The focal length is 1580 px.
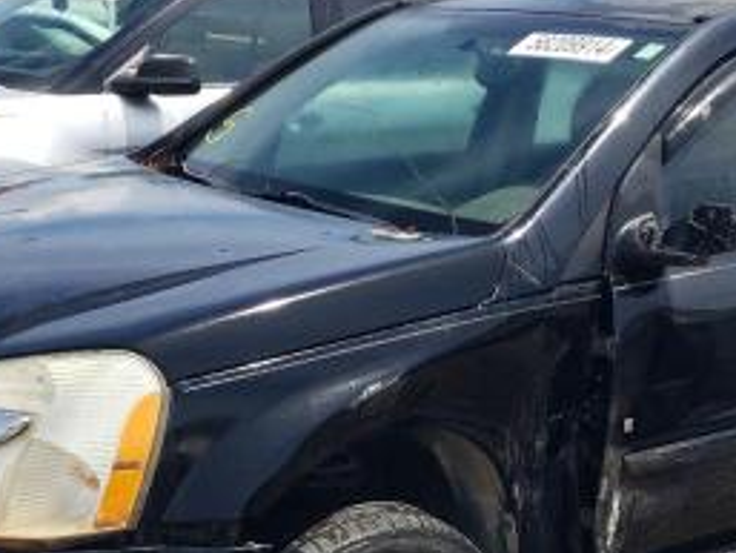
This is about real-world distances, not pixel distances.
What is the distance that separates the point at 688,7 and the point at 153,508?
197 cm

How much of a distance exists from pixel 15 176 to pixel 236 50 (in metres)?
3.01

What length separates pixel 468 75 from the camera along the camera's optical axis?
3.98m

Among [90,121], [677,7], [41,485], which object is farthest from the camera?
[90,121]

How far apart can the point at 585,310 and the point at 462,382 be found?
1.20ft

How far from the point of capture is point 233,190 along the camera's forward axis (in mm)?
3911

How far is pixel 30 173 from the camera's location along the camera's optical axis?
420 centimetres

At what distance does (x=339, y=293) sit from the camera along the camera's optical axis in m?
3.02

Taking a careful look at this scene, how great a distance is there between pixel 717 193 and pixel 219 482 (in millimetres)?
1469

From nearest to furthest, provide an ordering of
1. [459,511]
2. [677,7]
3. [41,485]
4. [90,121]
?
1. [41,485]
2. [459,511]
3. [677,7]
4. [90,121]

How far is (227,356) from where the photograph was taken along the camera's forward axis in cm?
286

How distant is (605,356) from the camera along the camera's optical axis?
10.9 feet

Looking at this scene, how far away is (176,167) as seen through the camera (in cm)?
424

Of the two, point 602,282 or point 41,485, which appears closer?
point 41,485

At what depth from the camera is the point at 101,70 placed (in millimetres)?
6598

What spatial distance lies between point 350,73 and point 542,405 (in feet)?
4.55

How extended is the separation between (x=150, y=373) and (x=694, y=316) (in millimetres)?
1302

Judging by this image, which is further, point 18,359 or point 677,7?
point 677,7

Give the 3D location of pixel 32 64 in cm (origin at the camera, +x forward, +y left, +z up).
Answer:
(680, 137, 86)

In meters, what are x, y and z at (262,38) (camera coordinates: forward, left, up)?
(7.13, 0.46, 1.03)

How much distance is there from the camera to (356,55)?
4407 millimetres

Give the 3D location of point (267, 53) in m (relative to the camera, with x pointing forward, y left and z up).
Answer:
(7.13, 0.43, 0.97)

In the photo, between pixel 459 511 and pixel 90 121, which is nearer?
pixel 459 511
